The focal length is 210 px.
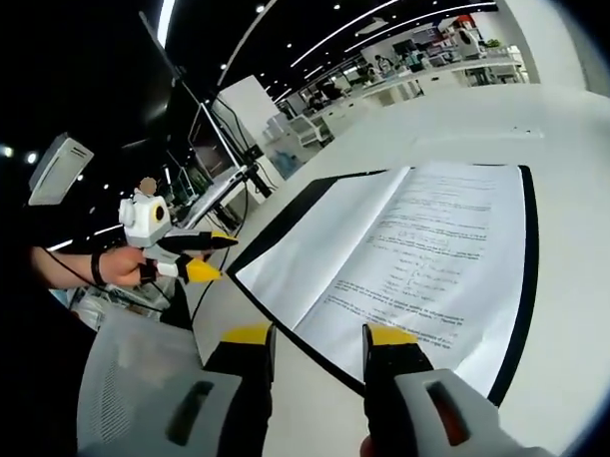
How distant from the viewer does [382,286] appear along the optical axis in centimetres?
17.8

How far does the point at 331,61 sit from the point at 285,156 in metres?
3.088

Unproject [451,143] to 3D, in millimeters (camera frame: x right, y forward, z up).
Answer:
(276, 306, 166)

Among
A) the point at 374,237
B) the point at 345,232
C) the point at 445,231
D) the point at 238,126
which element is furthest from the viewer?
the point at 238,126

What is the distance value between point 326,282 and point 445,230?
140mm

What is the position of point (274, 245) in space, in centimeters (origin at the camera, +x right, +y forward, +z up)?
(-5.8, 39.1, -3.2)

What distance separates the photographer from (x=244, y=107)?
388.7cm

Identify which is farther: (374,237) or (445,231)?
(374,237)

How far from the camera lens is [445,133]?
13.72 inches

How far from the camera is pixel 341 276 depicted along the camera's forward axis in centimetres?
22.1

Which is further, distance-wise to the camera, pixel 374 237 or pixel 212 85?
pixel 212 85

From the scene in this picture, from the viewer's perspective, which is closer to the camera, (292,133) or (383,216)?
(383,216)

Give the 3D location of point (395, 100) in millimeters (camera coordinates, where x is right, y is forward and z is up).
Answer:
(1336, 2533, 1951)

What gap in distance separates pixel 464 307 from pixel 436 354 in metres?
0.041

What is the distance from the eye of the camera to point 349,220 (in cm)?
29.9

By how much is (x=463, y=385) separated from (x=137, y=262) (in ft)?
1.265

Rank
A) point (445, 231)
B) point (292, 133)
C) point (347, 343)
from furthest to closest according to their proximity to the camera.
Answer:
point (292, 133)
point (445, 231)
point (347, 343)

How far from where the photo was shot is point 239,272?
0.383 metres

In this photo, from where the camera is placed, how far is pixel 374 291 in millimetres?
180

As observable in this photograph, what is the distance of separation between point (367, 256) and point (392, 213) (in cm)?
7.1

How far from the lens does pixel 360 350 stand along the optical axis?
0.470ft

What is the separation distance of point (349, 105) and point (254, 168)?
2.293 metres

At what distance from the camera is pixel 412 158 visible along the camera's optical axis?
0.347 metres
